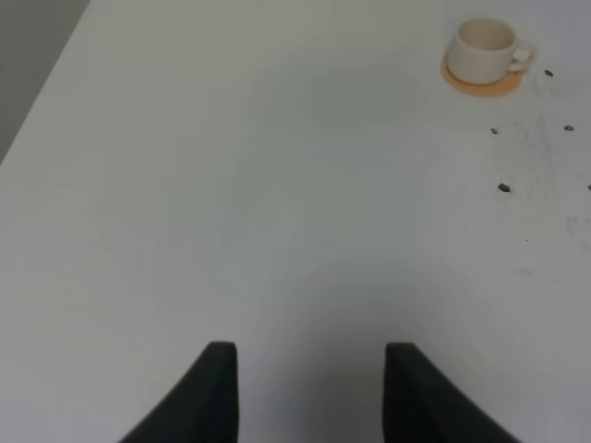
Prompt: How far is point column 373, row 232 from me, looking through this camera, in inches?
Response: About 17 in.

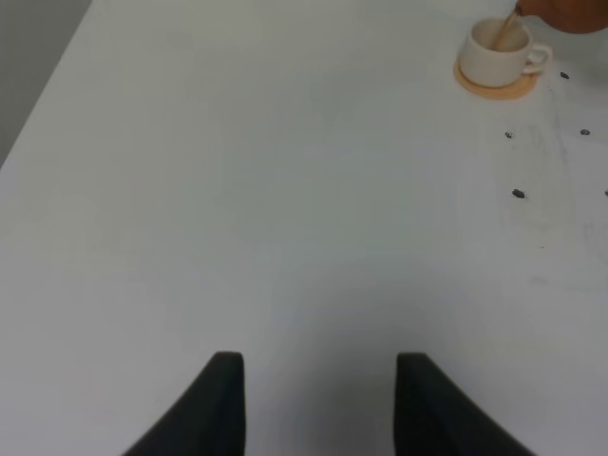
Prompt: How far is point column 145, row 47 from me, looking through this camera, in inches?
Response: About 22 in.

